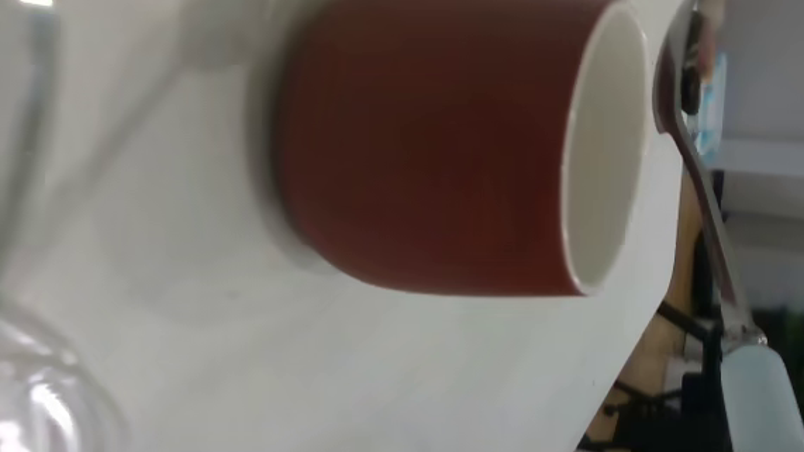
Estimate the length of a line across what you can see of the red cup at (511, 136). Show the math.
Actual size ~ 11.6 cm
Edge pixels: (271, 124), (645, 144)
Size in the image = sqrt((645 - 271)**2 + (144 - 124)**2) = 375 px
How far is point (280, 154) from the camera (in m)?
0.241
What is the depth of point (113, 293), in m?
0.206
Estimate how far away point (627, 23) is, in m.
0.241
